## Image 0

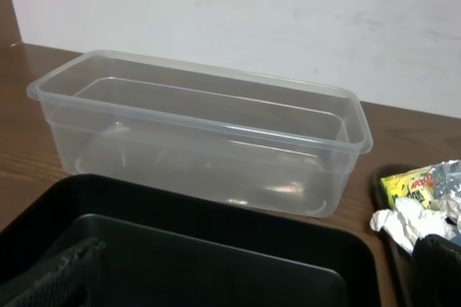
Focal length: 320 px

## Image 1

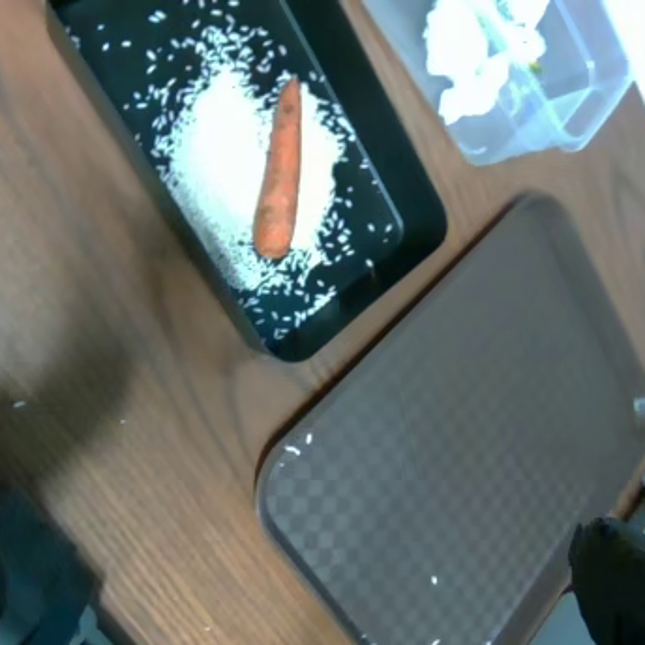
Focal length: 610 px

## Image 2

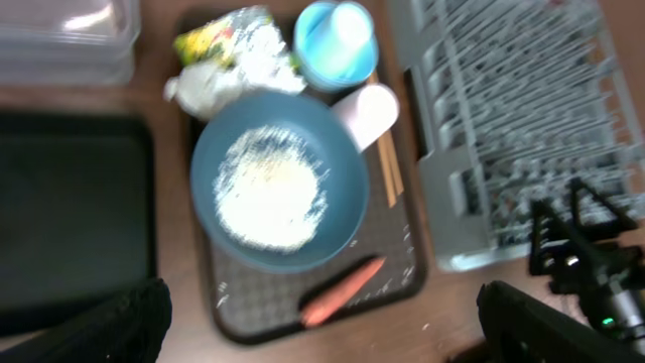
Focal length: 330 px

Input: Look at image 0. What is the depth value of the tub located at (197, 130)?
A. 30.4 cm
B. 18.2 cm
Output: A. 30.4 cm
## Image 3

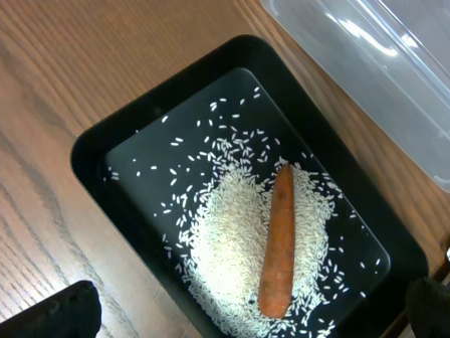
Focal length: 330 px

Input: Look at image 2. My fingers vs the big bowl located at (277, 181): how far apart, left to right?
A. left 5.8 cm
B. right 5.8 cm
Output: A. left 5.8 cm
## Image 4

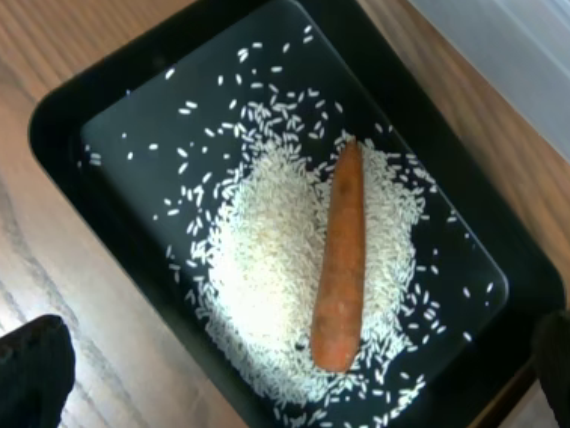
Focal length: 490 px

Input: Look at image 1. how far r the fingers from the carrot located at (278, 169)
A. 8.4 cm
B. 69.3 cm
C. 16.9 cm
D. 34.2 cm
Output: D. 34.2 cm
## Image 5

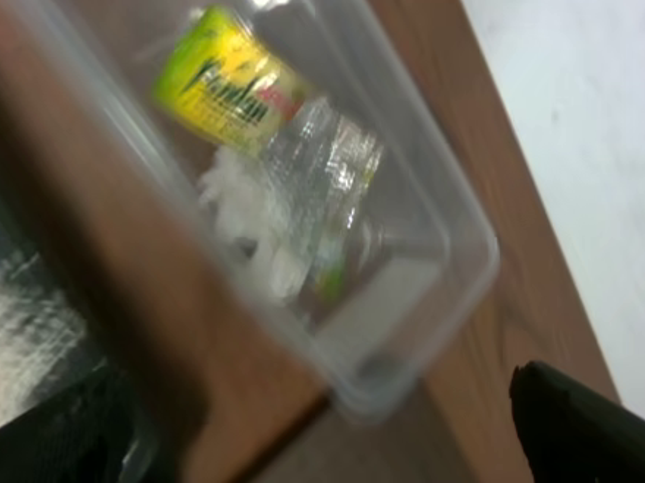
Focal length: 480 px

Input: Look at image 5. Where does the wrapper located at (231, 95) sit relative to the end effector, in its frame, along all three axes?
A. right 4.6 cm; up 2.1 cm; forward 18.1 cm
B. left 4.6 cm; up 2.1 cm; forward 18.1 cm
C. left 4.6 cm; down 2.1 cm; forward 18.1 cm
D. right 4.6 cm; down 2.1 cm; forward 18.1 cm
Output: B. left 4.6 cm; up 2.1 cm; forward 18.1 cm
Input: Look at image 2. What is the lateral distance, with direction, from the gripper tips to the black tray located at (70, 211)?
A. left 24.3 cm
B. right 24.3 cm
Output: A. left 24.3 cm
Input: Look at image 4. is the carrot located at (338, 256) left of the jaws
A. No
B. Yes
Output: A. No
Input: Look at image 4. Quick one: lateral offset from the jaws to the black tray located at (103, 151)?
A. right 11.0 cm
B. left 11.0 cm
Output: B. left 11.0 cm
